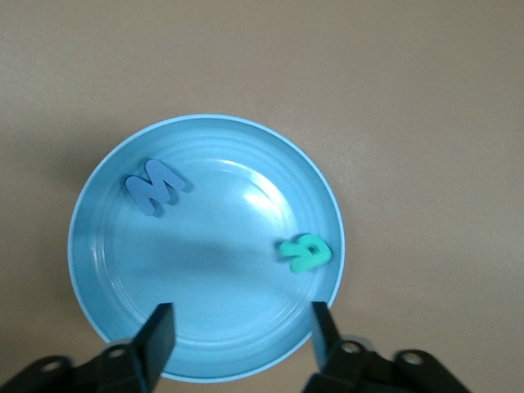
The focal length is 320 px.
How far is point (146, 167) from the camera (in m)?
0.23
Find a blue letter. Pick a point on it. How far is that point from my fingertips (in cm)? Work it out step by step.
Where the fingertips would meet: pixel (242, 313), depth: about 16.4 cm
Blue letter: pixel (142, 191), depth: about 23.1 cm
Ahead = object depth - fingertip depth = 23.1 - 16.4 = 6.7 cm
Right of the fingertips: about -7.7 cm
Down from the fingertips: about -6.4 cm
Total distance = sqrt(ahead^2 + right^2 + down^2) = sqrt(6.7^2 + (-7.7)^2 + (-6.4)^2) = 12.0 cm
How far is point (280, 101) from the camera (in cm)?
24.9
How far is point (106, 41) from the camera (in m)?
0.23
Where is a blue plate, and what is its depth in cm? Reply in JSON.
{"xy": [205, 255], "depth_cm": 24.8}
